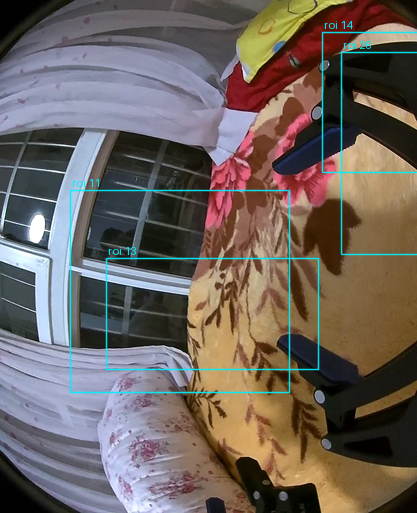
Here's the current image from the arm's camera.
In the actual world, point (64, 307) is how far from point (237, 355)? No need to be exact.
Approx. 48 cm
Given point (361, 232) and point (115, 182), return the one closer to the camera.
Point (361, 232)
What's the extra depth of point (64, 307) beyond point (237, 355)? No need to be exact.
Approx. 5 cm
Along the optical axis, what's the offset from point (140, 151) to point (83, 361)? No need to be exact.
Approx. -18 cm
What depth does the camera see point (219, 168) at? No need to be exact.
Approx. 57 cm
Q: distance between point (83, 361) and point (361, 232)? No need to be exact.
Approx. 73 cm
